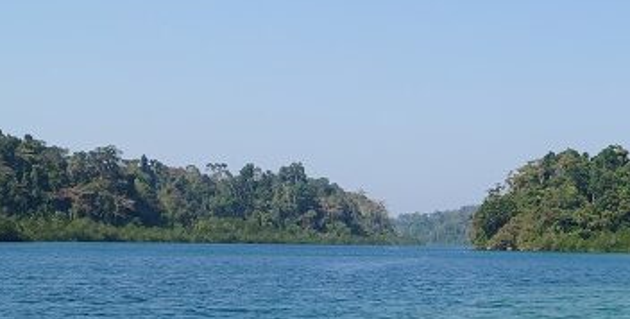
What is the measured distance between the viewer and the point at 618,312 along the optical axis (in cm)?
4558

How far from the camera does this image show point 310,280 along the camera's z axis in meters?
77.3

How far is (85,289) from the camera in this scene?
2470 inches

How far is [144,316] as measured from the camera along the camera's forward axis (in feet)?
147

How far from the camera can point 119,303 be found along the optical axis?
2035 inches

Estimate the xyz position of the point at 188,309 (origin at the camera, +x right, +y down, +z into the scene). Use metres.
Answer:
(-5.31, 6.38, 48.53)

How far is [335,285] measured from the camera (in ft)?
231

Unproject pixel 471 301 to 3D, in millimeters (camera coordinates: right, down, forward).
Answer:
(7578, 6901, 53649)

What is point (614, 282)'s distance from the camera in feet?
237

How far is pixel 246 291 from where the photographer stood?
63.2 metres

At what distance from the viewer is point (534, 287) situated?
219 feet
